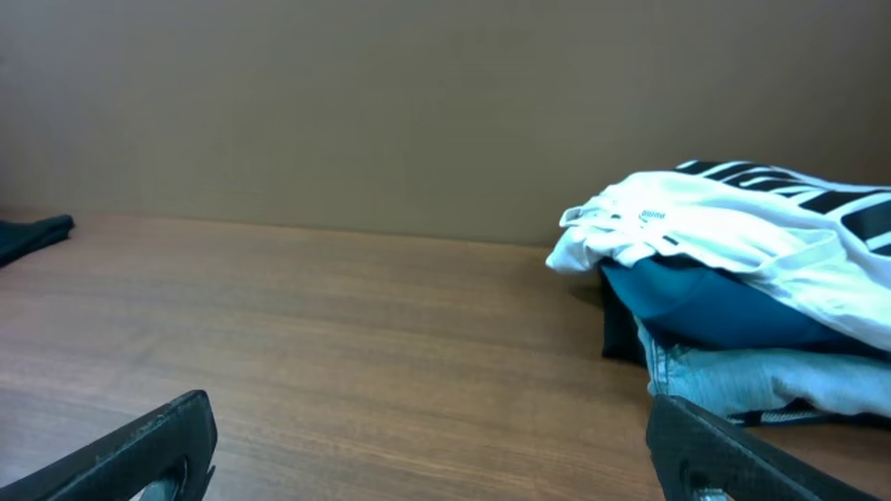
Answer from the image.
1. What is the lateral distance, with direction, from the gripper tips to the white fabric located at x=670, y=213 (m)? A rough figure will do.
Close to 0.20 metres to the right.
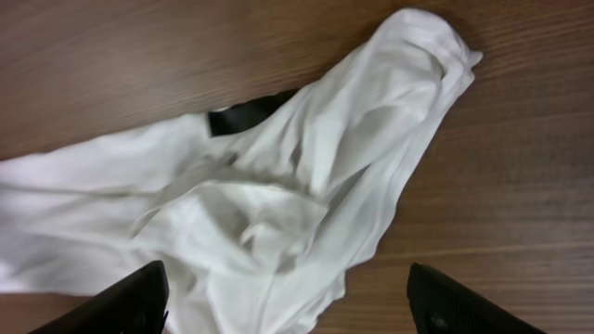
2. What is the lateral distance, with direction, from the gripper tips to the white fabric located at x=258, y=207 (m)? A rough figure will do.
Close to 0.03 metres to the left.
